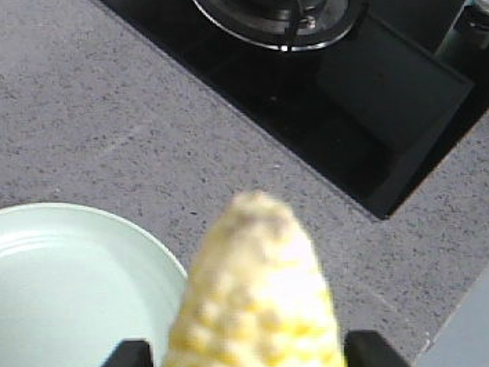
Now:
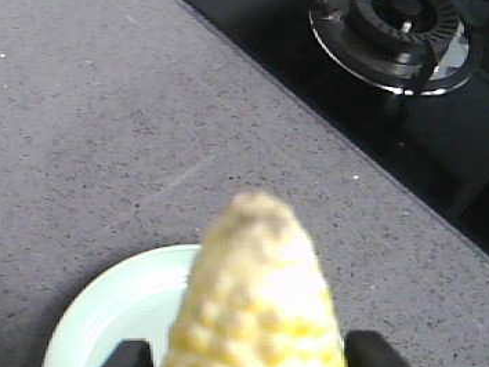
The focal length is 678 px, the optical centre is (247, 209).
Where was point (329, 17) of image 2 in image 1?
out of view
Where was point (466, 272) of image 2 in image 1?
[334, 219]
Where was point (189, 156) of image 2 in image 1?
[52, 118]
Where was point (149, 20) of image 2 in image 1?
out of view
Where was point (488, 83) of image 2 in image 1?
[366, 37]
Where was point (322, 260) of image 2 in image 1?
[187, 214]
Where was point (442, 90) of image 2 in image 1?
[323, 43]
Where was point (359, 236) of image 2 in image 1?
[227, 190]
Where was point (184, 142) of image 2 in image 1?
[47, 105]
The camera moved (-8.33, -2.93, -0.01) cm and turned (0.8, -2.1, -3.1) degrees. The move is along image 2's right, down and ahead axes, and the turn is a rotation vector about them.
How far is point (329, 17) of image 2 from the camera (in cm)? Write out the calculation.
Same point in image 1: out of view, so can't triangulate
Depth by eye ~ 64.6 cm
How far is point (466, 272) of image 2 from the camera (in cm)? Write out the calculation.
Same point in image 1: (334, 219)
Lens distortion: small
Corrected for the turn = (334, 219) rotated by (-0.8, 2.1, 3.1) degrees = (358, 234)
Shift in x = 358 - 466 = -108 px
Pixels from centre = 358 - 247 = 111 px
Depth = (focal length * move right - pixels from centre * move ahead) / shift = (678 * (-8.33) - 111 * (-0.01)) / (-108) = (-5647.74 - (-1.11)) / (-108) = -5646.63 / (-108) = 52.3 cm
